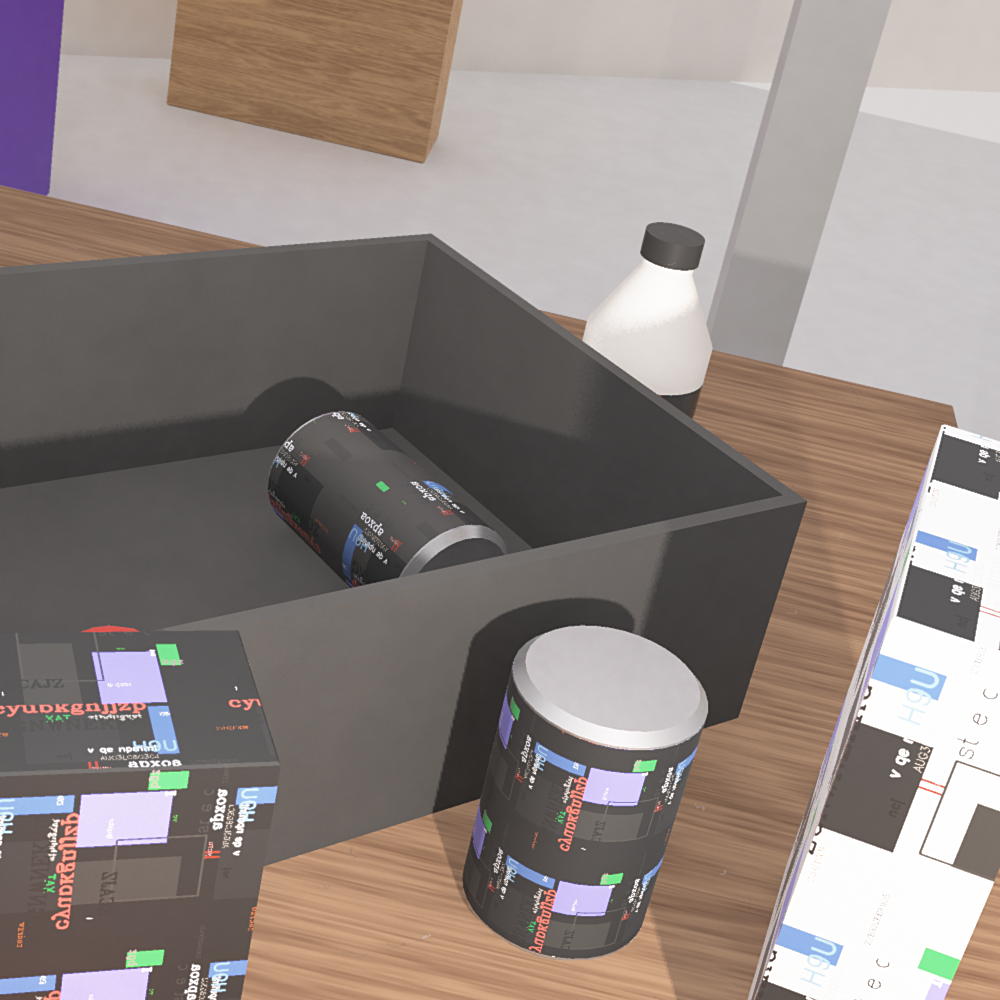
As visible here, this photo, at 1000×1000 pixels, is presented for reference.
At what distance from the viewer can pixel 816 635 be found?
0.935 metres

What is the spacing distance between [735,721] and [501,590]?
0.650 ft

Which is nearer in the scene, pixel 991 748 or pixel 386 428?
pixel 991 748

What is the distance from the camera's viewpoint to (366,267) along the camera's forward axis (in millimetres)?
967

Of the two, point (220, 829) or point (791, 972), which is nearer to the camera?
point (220, 829)

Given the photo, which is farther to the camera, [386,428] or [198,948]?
[386,428]

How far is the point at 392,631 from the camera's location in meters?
0.677

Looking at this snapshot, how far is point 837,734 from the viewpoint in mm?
673

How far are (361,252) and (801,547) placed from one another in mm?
296

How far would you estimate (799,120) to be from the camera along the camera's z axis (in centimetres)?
215.5

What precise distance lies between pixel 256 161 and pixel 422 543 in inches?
121.20

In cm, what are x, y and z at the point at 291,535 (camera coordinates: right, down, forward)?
(-10.6, 1.8, 91.4)

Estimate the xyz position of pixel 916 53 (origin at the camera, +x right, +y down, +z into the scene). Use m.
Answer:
(1.242, -1.331, 5.367)

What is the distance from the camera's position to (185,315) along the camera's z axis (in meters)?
0.912

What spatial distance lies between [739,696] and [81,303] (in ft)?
1.206

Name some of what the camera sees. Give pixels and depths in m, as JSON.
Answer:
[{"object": "can", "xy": [582, 791], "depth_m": 0.644}]

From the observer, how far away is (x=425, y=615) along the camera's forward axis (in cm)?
68.3

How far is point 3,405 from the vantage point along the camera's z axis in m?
0.875
